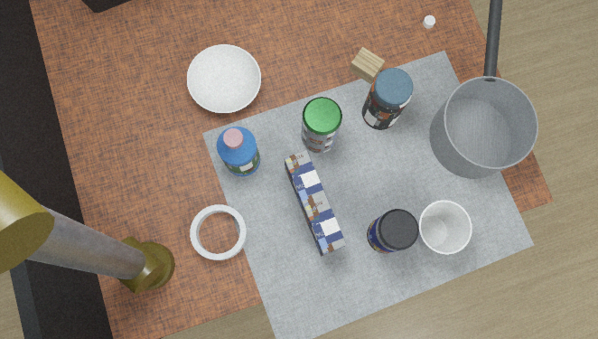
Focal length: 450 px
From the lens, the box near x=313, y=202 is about 75 cm away.
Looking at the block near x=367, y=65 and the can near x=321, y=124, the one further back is the block.
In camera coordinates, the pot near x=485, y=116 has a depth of 87 cm.
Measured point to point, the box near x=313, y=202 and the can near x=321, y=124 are 13 cm apart.
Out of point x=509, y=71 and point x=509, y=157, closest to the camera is point x=509, y=157.
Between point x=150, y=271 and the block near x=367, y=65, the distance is 53 cm.
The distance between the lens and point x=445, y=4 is 93 cm.
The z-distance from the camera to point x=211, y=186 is 84 cm.
